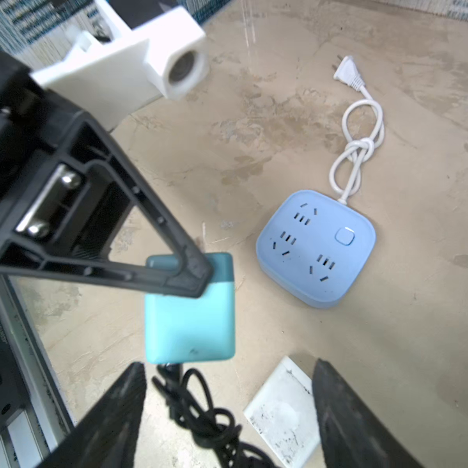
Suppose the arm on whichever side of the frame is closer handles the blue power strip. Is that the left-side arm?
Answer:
no
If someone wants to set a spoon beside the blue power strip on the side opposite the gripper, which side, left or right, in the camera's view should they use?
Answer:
right
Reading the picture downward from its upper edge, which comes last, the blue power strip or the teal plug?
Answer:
the teal plug
